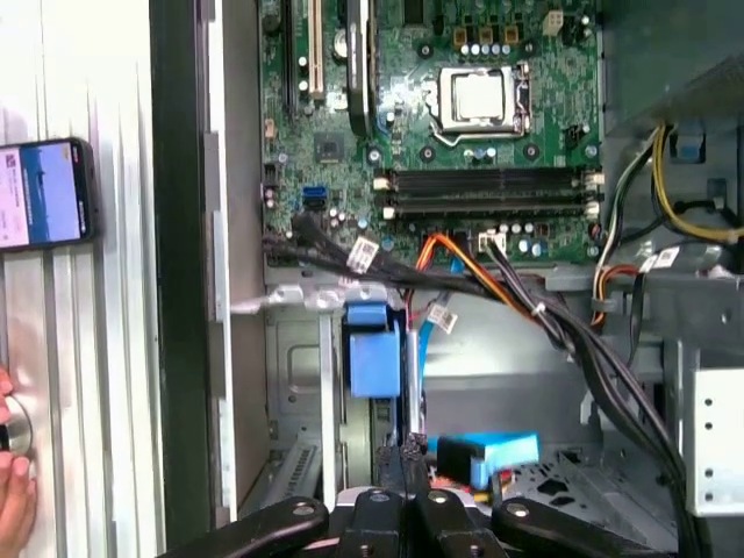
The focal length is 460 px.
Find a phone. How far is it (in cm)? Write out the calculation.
Location: (48, 192)
Edge pixels: (42, 140), (50, 246)
Size in the image = √((50 − 42)² + (246 − 140)²) = 106 px
True size ≈ 7.9 cm
Depth = focal length × true size ÷ size in the image = 460 × 7.9 ÷ 106 = 34.3 cm
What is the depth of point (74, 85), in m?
0.352
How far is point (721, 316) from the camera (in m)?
0.217
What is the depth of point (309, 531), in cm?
10.0
